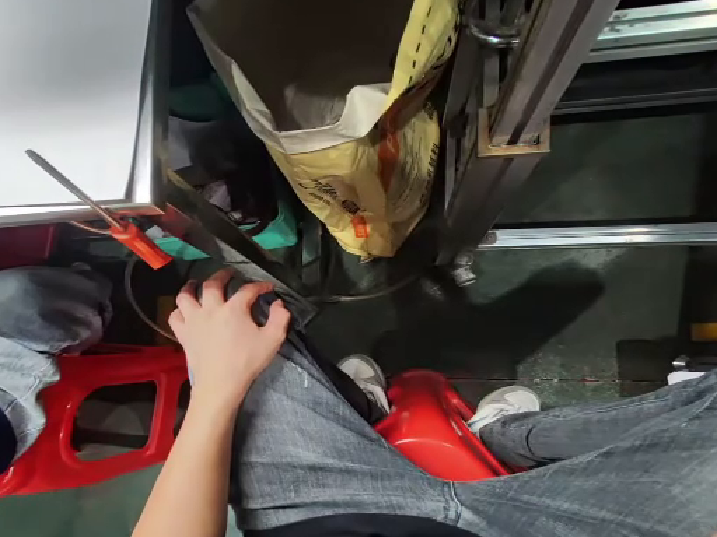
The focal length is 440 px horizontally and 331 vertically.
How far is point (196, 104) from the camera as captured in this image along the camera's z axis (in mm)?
928

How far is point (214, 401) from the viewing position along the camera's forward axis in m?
0.345

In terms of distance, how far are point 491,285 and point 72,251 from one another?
105.4 cm

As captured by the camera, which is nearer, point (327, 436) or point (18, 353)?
point (327, 436)

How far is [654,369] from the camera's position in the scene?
99.4cm

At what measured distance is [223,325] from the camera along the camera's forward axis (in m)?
0.381

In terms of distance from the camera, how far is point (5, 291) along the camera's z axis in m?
0.609

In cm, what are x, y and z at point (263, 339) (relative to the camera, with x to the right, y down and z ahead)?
(-8.5, 8.3, 38.6)

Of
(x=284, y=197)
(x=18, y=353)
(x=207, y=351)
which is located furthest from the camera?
(x=284, y=197)

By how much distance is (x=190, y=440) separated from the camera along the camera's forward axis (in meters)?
0.329

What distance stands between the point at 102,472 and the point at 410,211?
2.909 ft

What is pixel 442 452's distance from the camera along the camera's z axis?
46.1 centimetres

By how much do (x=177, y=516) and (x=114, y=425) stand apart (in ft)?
3.219

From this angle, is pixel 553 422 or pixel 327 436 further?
pixel 553 422

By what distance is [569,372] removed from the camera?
0.989 m

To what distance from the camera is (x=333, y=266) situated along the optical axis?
107.5 cm

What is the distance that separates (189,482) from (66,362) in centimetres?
73.1

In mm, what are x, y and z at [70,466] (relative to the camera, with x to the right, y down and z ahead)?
(-504, 453, 645)

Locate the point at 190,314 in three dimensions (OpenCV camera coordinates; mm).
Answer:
(-160, 56, 405)

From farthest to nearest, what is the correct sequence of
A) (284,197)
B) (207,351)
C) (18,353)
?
(284,197)
(18,353)
(207,351)

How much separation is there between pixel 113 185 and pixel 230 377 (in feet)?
0.689

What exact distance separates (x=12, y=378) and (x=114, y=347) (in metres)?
0.444
